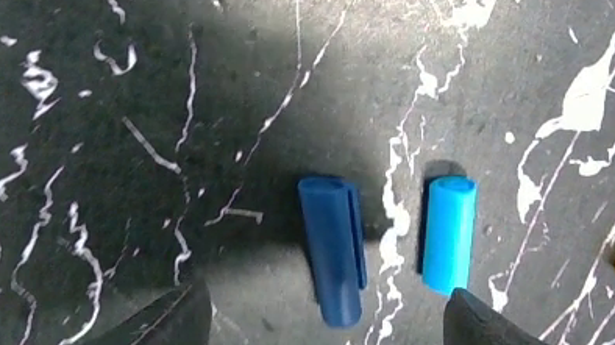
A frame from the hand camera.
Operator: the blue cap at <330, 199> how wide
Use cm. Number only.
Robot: 1.4
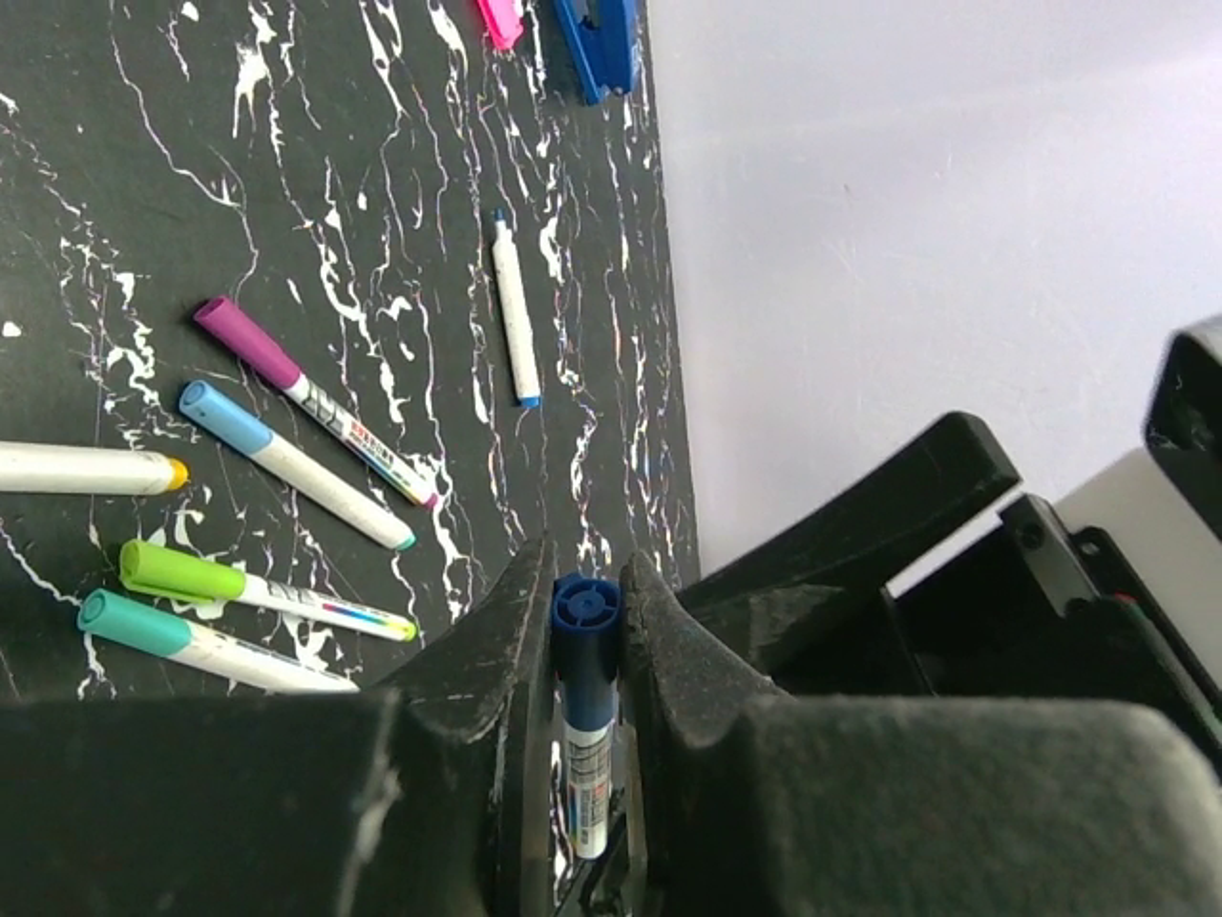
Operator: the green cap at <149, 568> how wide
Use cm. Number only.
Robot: 1.5
